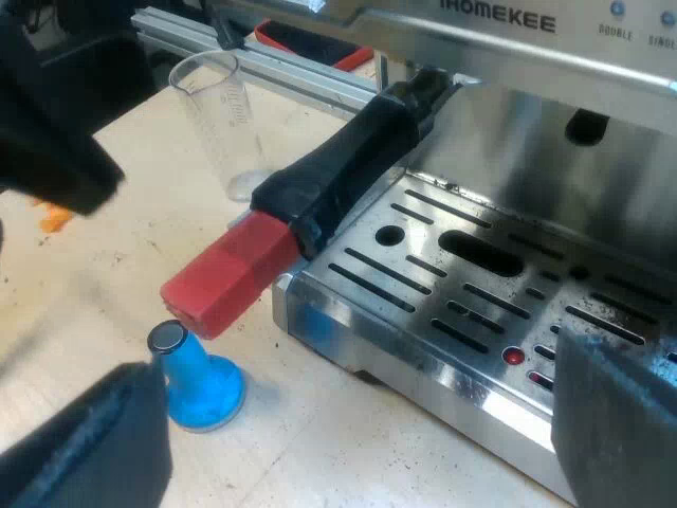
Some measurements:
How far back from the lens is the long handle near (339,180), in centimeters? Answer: 28.8 centimeters.
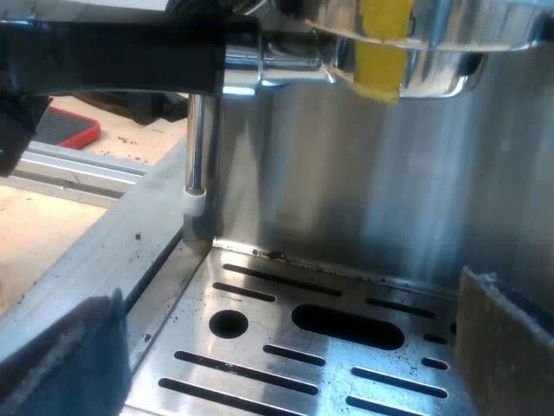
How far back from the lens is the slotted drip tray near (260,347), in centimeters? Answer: 24.8 centimeters.
